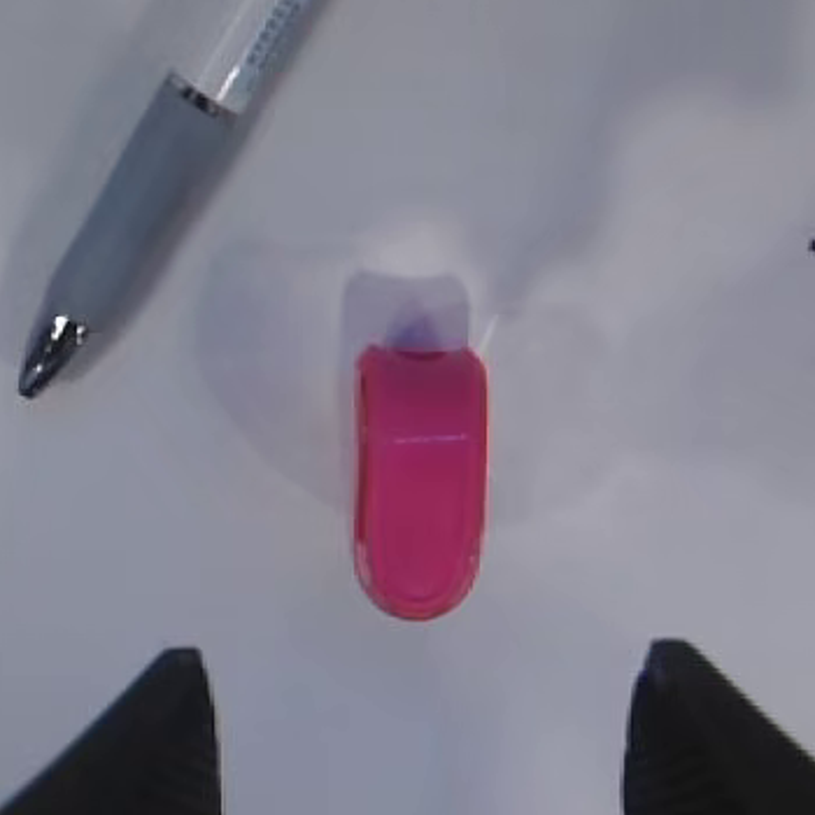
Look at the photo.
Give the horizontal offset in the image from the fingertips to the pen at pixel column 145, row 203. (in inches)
1.6in to the left
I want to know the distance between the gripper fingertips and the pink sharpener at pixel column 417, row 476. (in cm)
4.9cm
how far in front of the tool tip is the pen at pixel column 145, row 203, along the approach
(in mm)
74mm
